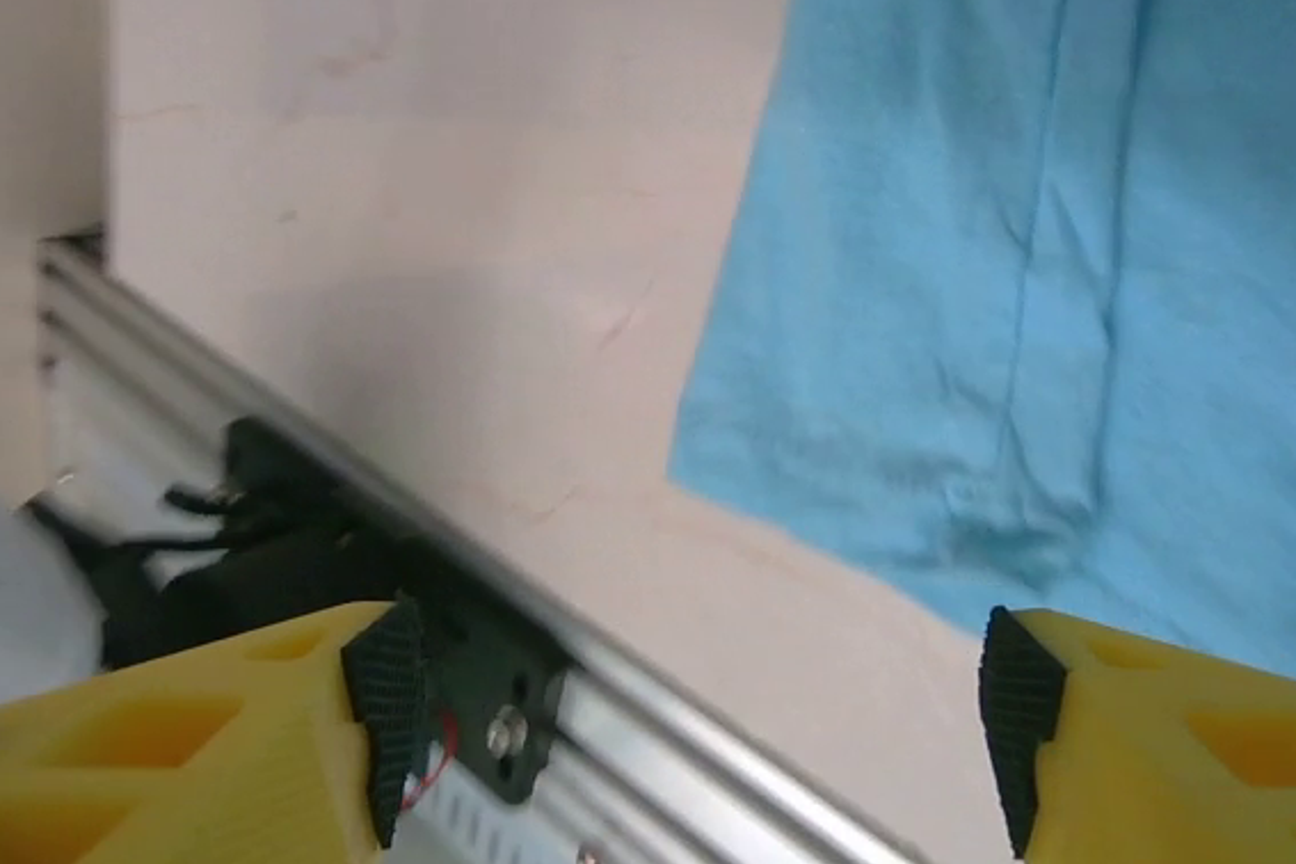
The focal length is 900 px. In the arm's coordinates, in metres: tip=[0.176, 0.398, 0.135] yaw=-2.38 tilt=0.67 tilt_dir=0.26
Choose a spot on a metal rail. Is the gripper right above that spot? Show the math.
Metal rail: pixel (652, 753)
Spot straight below the gripper: (1029, 408)
Offset right in the image ≈ -0.107 m
Offset up in the image ≈ -0.128 m
Image right, in the arm's axes = (cos(yaw), sin(yaw)) = (cos(-2.38), sin(-2.38)) = (-0.724, -0.690)
Image up, in the arm's axes = (-sin(yaw), cos(yaw)) = (0.690, -0.724)
Move = offset right * image right + offset up * image up = -0.107 * (-0.724, -0.690) + (-0.128) * (0.690, -0.724) = (-0.011, 0.167) m
New position = tip + move = (0.176, 0.398) + (-0.011, 0.167) = (0.165, 0.565) m
Length of the move = sqrt((-0.011)^2 + 0.167^2) = 0.167 m
Lined up (within 0.02 m)? 0.167 >= 0.02, so no
